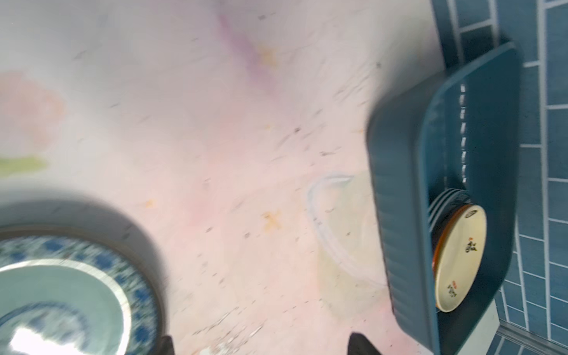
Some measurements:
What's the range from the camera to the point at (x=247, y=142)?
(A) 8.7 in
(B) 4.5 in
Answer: (A)
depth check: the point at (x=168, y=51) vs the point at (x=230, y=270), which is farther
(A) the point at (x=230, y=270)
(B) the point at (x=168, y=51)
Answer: (A)
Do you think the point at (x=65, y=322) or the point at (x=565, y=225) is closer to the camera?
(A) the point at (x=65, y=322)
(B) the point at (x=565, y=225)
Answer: (A)
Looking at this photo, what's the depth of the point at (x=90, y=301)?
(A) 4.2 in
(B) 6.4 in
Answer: (B)
